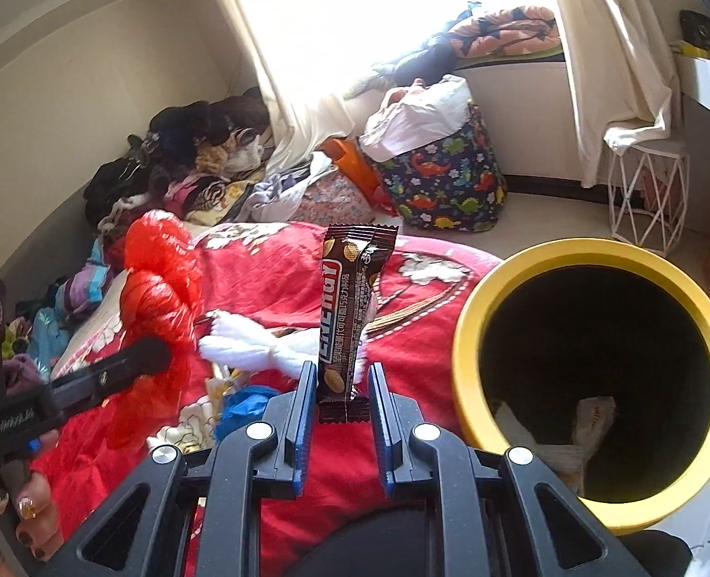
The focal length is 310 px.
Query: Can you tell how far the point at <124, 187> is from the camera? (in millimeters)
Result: Its depth is about 1343 mm.
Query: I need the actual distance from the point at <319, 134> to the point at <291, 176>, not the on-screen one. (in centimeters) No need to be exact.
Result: approx 41 cm
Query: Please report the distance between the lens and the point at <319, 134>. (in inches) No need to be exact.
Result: That's 63 in.
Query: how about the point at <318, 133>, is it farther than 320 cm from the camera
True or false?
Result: False.
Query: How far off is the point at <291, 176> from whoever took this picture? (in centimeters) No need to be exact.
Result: It's 138 cm away.
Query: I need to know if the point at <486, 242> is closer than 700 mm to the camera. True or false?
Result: False.
